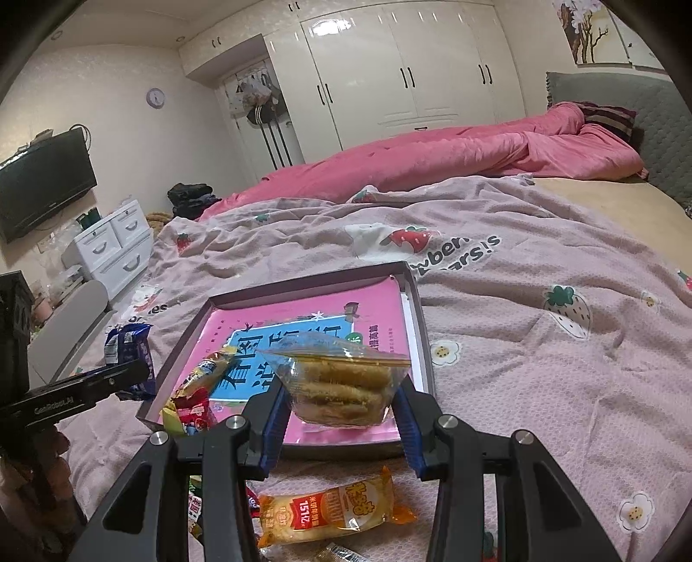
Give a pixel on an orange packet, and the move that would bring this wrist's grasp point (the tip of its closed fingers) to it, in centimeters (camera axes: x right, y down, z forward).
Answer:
[333,510], offset (-0.7, 9.0, -0.4)

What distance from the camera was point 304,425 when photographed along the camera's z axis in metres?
0.209

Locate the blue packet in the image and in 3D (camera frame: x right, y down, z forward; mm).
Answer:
(130,350), at (-178, 40, 168)

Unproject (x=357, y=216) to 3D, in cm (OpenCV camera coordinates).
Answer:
(2.8, -16.9, 50.2)

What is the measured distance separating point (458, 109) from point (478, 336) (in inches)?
105.97

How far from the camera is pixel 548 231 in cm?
30.1

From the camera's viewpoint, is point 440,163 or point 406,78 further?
point 406,78

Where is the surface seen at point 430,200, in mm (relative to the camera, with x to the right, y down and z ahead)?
(168, -194, 462)

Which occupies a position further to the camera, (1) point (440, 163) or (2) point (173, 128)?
(2) point (173, 128)

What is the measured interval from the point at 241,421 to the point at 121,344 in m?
0.184

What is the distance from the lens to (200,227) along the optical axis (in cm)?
69.0

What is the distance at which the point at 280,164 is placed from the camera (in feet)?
9.871

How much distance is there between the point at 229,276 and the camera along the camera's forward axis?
0.498 meters

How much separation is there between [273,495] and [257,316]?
24.5 centimetres

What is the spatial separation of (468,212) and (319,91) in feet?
7.985

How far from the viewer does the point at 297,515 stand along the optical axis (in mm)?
127

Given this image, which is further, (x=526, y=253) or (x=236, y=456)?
(x=526, y=253)

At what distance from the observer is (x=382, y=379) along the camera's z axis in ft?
0.306

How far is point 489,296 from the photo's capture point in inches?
10.18
